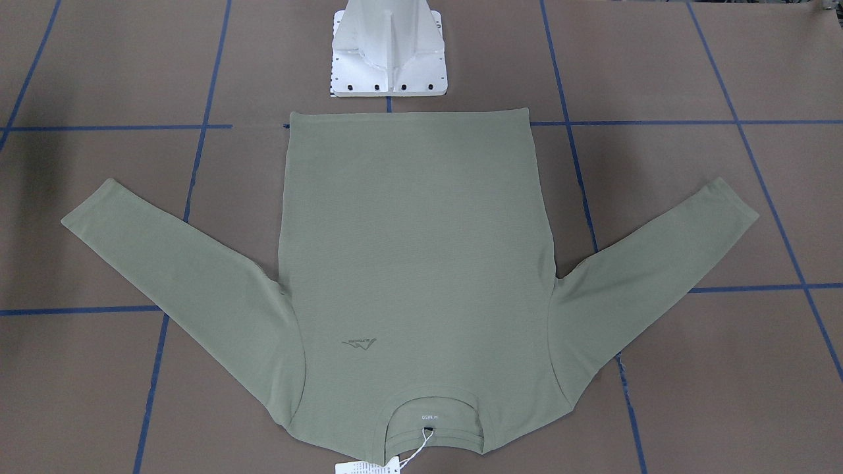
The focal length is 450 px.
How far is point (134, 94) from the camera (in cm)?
100.9
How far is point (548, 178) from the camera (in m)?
0.963
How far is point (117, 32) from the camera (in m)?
1.073
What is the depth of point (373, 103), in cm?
101.9
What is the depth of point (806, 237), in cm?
92.7
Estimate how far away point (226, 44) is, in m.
1.073
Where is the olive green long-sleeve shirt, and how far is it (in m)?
(417, 264), 0.860 m
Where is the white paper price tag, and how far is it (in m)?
(392, 466), 0.715 m
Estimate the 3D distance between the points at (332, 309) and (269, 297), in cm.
11.6
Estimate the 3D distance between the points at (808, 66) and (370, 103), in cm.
108.8
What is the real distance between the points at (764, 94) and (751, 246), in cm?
42.3
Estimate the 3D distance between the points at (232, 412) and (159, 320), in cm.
21.4
